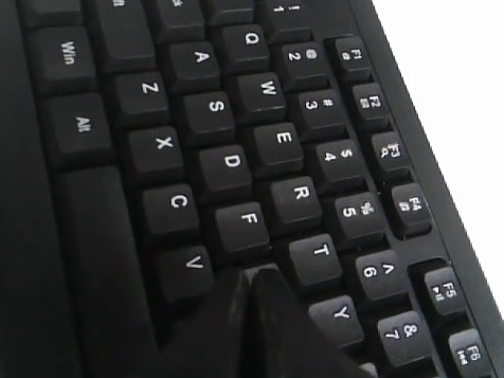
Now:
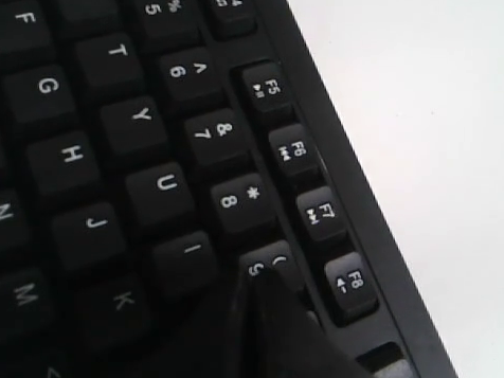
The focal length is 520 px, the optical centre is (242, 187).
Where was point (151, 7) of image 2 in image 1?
[347, 210]
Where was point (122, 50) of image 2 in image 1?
[324, 250]
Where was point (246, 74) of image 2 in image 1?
[426, 277]
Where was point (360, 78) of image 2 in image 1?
[500, 263]
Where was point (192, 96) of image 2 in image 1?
[381, 297]
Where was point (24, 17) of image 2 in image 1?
[248, 217]
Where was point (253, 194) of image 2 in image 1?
out of view
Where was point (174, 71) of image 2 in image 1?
[366, 271]
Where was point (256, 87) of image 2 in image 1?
[435, 290]
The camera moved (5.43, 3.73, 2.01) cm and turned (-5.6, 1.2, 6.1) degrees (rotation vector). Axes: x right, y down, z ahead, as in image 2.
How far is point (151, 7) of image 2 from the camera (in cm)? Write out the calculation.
In image 1: (347, 210)
Lens distortion: small
Without the rotation = (347, 210) rotated by (5.6, -1.2, -6.1) degrees = (335, 149)
Shift in x = 335 - 151 = 184 px
Pixels from centre = 335 - 242 = 93 px
Depth = (focal length · move right - pixels from centre · move ahead) / shift = (520 · 5.43 - 93 · 2.01) / 184 = (2823.6 - 186.93) / 184 = 2636.67 / 184 = 14.3 cm
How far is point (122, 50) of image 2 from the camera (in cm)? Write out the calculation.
In image 1: (324, 250)
Lens distortion: small
Without the rotation = (324, 250) rotated by (5.6, -1.2, -6.1) degrees = (316, 190)
Shift in x = 316 - 122 = 194 px
Pixels from centre = 316 - 242 = 74 px
Depth = (focal length · move right - pixels from centre · move ahead) / shift = (520 · 5.43 - 74 · 2.01) / 194 = (2823.6 - 148.74) / 194 = 2674.86 / 194 = 13.8 cm
